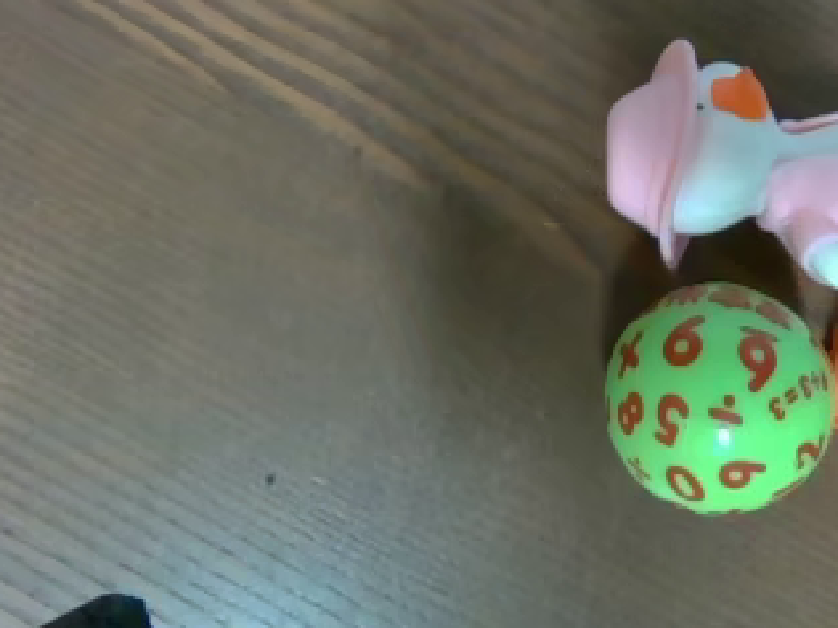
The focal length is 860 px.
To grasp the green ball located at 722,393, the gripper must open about 62 millimeters.
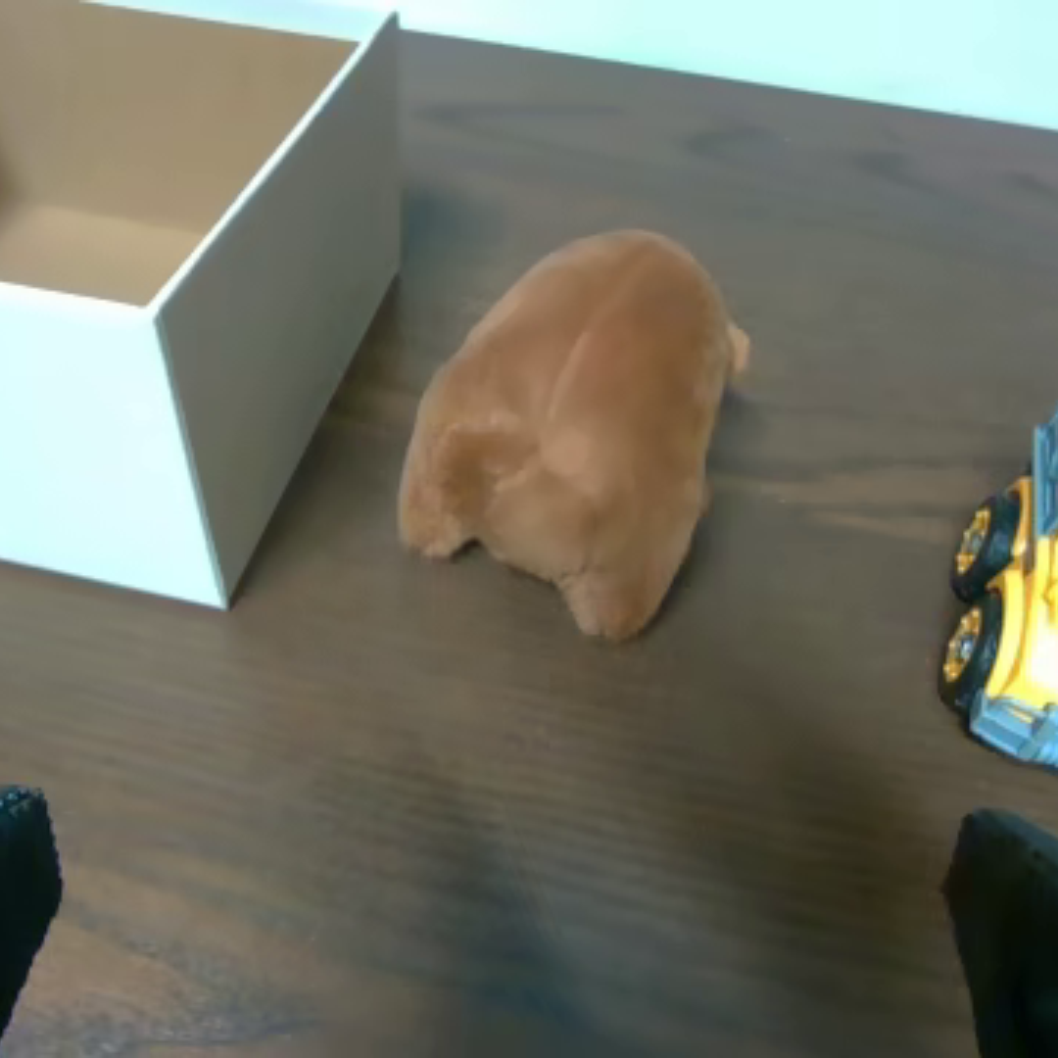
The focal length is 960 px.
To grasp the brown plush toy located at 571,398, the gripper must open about 71 millimeters.
